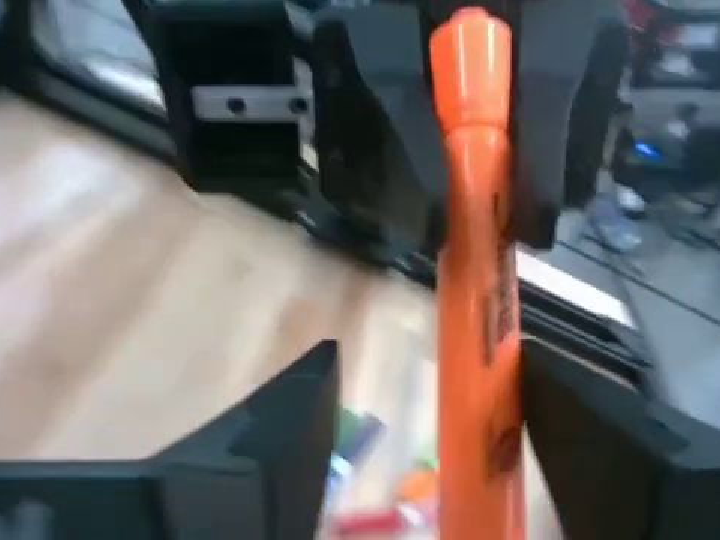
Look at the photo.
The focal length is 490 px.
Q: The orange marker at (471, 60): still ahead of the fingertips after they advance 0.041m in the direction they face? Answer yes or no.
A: No
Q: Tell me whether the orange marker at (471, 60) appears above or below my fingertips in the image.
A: Above
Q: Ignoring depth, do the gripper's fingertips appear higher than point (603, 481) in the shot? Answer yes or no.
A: Yes
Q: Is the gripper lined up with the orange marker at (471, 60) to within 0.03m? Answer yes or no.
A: No
